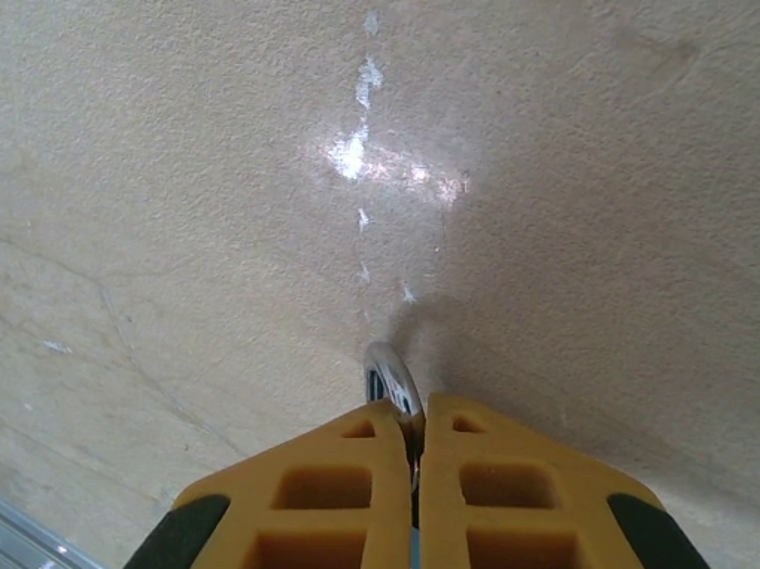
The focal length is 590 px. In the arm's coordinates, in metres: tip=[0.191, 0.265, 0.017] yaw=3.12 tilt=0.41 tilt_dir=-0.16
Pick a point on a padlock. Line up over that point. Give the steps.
Padlock: pixel (389, 380)
Where the gripper would land: (439, 394)
Offset right in the picture ≈ -0.005 m
Offset up in the picture ≈ 0.008 m
Picture right, in the arm's axes = (cos(yaw), sin(yaw)) = (cos(3.12), sin(3.12)) = (-1.000, 0.022)
Picture up, in the arm's axes = (-sin(yaw), cos(yaw)) = (-0.022, -1.000)
Move = offset right × picture right + offset up × picture up = -0.005 × (-1.000, 0.022) + 0.008 × (-0.022, -1.000) = (0.005, -0.008) m
New position = tip + move = (0.191, 0.265) + (0.005, -0.008) = (0.196, 0.257) m
Length of the move = √(0.005² + (-0.008)²) = 0.009 m
Lined up to begin with (within 0.02 m)? 0.009 < 0.02, so yes
